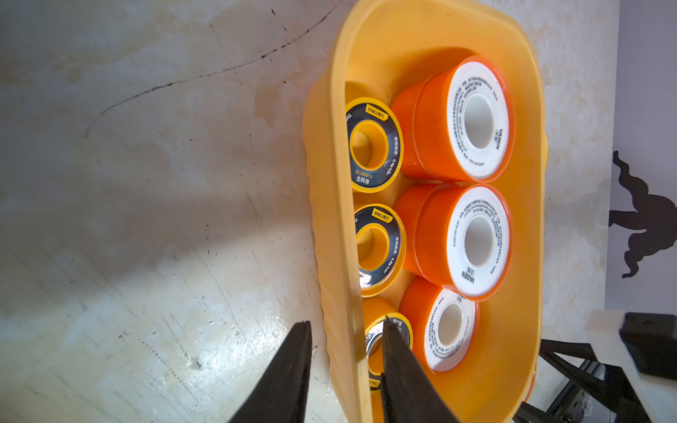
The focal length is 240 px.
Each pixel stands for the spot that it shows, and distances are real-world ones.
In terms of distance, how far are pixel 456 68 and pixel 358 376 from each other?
6.07 inches

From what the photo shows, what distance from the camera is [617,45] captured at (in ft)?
1.341

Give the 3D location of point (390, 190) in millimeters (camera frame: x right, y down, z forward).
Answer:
(36, -9, 175)

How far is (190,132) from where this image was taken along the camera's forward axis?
0.374ft

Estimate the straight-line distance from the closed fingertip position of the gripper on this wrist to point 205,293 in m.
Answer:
0.075

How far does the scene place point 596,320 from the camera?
0.643 feet

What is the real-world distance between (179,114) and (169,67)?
20 mm

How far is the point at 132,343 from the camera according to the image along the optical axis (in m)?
0.109

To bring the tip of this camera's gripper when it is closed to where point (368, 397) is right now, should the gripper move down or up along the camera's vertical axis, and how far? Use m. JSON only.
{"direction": "down", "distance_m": 0.024}

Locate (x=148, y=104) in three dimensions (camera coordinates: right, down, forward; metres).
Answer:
(-0.086, -0.041, 0.105)

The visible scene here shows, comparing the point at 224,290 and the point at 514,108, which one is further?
the point at 514,108

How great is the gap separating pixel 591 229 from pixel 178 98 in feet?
1.952

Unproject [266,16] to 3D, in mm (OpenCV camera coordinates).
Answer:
(-40, -94, 128)

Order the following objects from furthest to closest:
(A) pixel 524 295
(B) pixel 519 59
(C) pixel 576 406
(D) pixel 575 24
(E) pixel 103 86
(C) pixel 576 406
(D) pixel 575 24
(A) pixel 524 295
(B) pixel 519 59
(E) pixel 103 86

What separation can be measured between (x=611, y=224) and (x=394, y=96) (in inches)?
24.32

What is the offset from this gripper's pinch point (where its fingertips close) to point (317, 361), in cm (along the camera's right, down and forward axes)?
(-1.6, 4.9, 6.3)

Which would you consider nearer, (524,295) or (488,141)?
(488,141)

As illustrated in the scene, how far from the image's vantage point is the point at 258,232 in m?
0.133

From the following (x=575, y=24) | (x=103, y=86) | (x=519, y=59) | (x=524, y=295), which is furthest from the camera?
(x=575, y=24)

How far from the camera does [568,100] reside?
0.322 m

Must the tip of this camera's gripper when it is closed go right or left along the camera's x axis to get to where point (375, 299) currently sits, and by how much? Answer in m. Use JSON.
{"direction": "right", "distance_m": 0.025}

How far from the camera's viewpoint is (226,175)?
12.3 cm

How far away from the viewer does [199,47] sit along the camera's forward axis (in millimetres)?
113

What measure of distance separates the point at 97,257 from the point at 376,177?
0.459 ft

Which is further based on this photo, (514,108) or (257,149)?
(514,108)

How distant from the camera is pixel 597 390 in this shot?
0.812ft

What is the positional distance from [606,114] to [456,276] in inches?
19.77
